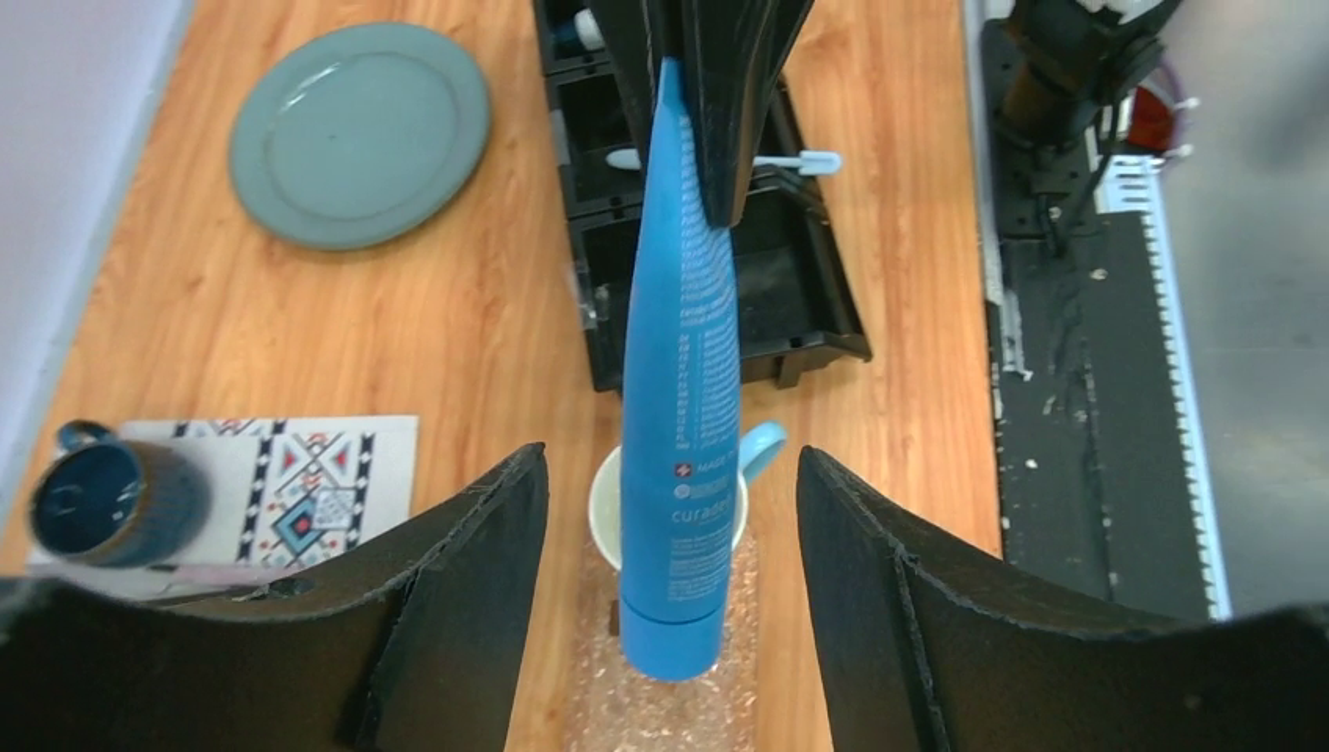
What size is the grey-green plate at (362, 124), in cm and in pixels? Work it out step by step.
Physical span ≈ 22.0 cm
Opposite edges: (238, 196), (480, 75)
Span in pixels = √((480 − 238)² + (196 − 75)²) = 271 px
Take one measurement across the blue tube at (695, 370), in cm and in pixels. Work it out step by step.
Physical span ≈ 2.4 cm
Opposite edges: (624, 369), (739, 371)
Span in pixels = √((739 − 624)² + (371 − 369)²) = 115 px
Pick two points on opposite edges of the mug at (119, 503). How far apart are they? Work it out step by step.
Physical span ≈ 7.8 cm
Opposite edges: (98, 566), (140, 442)
Span in pixels = √((140 − 98)² + (566 − 442)²) = 131 px
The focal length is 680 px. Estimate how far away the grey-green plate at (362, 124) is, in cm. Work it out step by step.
Depth = focal length × physical span / span in pixels = 680 × 22.0 / 271 = 55.2 cm
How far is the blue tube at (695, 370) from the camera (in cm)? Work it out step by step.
Depth = focal length × physical span / span in pixels = 680 × 2.4 / 115 = 14.2 cm
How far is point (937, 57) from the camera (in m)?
0.554
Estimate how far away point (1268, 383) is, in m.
0.448
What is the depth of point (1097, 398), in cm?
45.3
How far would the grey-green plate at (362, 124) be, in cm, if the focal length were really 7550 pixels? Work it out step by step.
Depth = focal length × physical span / span in pixels = 7550 × 22.0 / 271 = 612.9 cm
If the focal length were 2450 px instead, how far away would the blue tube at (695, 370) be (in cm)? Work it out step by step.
Depth = focal length × physical span / span in pixels = 2450 × 2.4 / 115 = 51.1 cm
